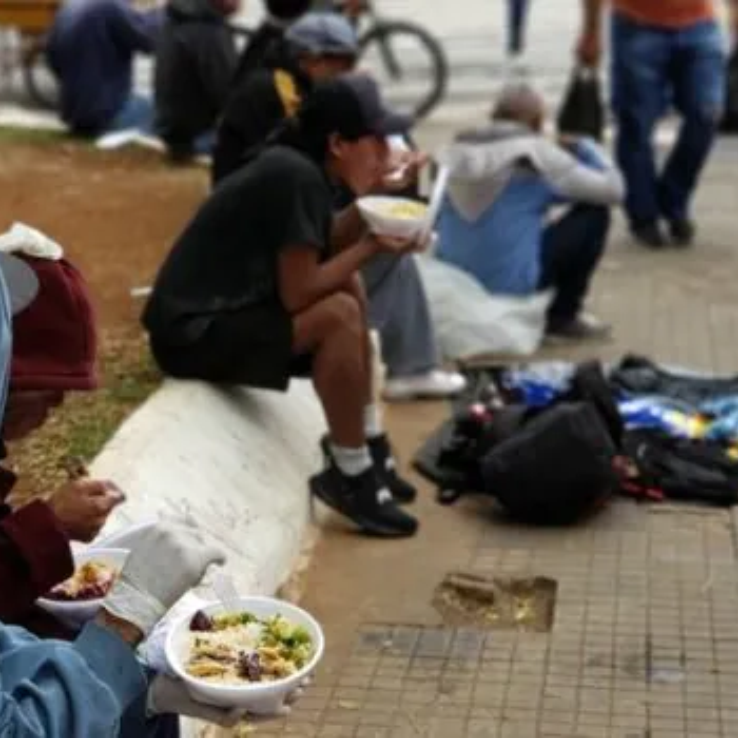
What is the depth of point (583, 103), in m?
9.25
